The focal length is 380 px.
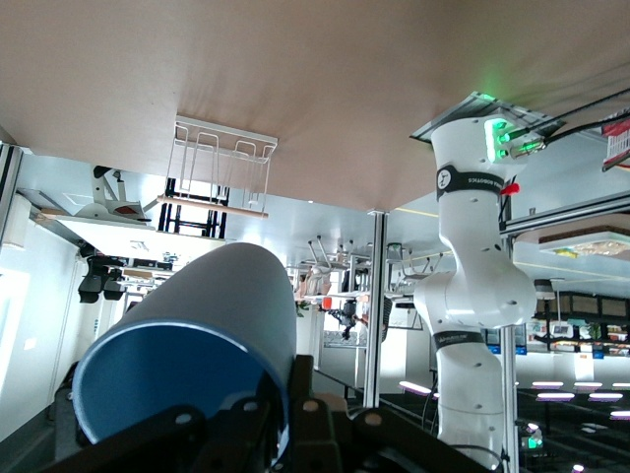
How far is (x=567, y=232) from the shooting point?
1.49 meters

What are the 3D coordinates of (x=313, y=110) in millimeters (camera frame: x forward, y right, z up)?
(762, -8, 255)

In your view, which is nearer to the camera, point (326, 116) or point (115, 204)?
point (326, 116)

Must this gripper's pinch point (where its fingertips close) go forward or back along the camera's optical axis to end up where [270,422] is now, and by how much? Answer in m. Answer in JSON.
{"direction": "back", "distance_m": 0.044}

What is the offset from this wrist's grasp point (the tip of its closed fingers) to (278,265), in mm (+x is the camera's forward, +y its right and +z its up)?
(33, -10, 46)

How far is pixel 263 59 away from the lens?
61.6 cm

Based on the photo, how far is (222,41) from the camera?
58.0 cm

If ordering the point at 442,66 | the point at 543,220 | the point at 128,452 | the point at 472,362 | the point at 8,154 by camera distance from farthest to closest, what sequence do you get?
the point at 543,220 > the point at 8,154 > the point at 472,362 > the point at 442,66 > the point at 128,452

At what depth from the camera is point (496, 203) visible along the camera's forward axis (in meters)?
0.71

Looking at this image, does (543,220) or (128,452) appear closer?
(128,452)

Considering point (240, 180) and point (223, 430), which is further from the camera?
point (240, 180)

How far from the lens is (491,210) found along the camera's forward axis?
69.7cm

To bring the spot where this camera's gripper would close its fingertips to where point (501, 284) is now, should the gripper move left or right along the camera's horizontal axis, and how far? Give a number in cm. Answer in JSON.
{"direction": "right", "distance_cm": 30.7}

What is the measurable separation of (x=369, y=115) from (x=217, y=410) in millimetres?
691

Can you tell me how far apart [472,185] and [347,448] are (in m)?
0.68

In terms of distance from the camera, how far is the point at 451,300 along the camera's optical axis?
679 millimetres

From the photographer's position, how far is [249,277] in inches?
6.42

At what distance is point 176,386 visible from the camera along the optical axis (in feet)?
0.57

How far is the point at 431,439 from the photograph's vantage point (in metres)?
0.10

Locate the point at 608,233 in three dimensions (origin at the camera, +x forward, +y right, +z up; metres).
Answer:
(1.354, 1.046, 0.018)

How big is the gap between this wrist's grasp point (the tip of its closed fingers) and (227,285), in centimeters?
5.0

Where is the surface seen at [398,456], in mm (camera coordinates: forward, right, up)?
(95, 20, -55)

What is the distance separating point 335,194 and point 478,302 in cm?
75.1

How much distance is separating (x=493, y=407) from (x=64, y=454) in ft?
2.01

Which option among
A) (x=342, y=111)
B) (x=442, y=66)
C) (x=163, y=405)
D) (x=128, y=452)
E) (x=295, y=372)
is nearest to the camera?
(x=128, y=452)

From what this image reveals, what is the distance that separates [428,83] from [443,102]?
7.1cm

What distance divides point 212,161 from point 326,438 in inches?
40.31
